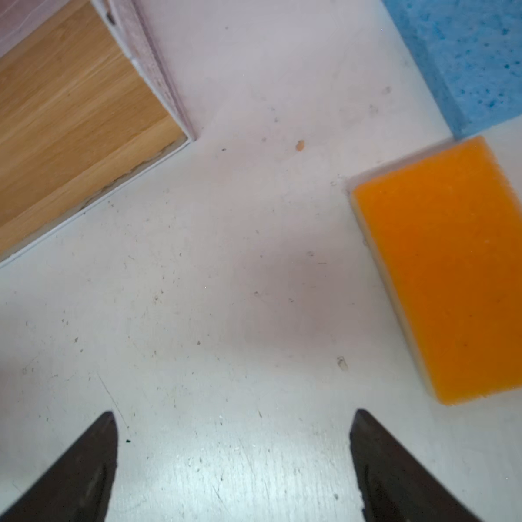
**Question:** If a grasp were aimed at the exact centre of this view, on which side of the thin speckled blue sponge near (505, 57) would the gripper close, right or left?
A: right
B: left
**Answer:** B

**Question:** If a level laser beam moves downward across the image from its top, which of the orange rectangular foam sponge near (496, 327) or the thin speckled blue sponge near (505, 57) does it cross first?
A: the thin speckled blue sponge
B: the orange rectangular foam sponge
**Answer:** A

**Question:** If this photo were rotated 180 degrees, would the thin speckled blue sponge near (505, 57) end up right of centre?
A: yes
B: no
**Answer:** B

